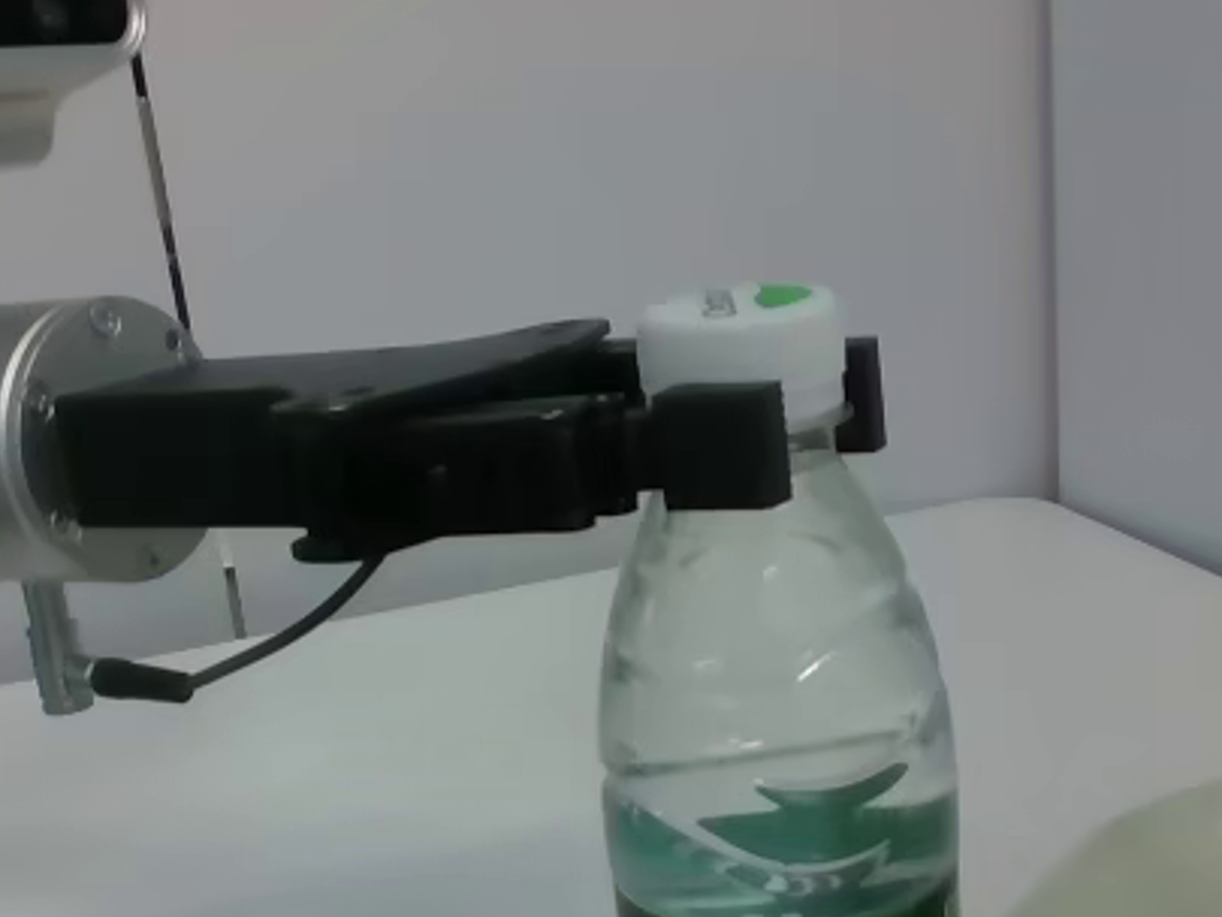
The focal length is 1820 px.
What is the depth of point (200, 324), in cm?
72.4
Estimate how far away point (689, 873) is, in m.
0.302
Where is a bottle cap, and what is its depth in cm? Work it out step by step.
Pixel: (746, 333)
Edge pixels: (638, 357), (846, 357)
Size in pixels = 846 − 638 = 208 px
Physical size ≈ 3.2 cm
Depth = focal length × physical size ÷ size in pixels = 1820 × 3.2 ÷ 208 = 28.0 cm
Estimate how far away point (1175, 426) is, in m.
0.732
